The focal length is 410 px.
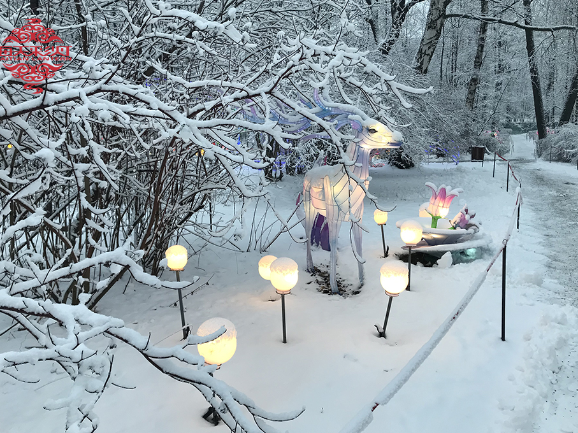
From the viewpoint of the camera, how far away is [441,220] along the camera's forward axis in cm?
596

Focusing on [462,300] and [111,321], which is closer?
[111,321]

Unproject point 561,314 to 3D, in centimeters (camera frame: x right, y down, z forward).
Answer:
(268, 96, 396)

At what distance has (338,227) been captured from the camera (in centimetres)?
496

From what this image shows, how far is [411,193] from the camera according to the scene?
10926 millimetres

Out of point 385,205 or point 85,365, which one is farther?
point 385,205

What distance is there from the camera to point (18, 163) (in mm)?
3878

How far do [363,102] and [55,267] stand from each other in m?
7.54

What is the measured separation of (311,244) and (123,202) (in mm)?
2845

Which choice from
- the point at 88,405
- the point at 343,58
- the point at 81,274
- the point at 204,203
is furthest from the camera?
the point at 204,203

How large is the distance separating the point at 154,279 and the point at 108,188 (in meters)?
2.93

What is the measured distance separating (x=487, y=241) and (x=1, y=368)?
5.75m

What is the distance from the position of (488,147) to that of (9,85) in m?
22.5

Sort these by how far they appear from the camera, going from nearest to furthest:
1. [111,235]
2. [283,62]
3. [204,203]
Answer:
1. [283,62]
2. [111,235]
3. [204,203]

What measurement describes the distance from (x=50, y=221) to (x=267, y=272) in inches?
99.0

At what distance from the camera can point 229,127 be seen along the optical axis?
344 centimetres

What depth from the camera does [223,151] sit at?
203 cm

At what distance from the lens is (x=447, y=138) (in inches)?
415

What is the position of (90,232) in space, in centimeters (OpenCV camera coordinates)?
(-195, 15, 406)

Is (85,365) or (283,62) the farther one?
(283,62)

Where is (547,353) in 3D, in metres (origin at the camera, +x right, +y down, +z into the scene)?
(2.18, 1.16, 3.39)

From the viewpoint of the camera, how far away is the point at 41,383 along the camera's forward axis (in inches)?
122

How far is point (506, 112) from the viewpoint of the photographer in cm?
3887
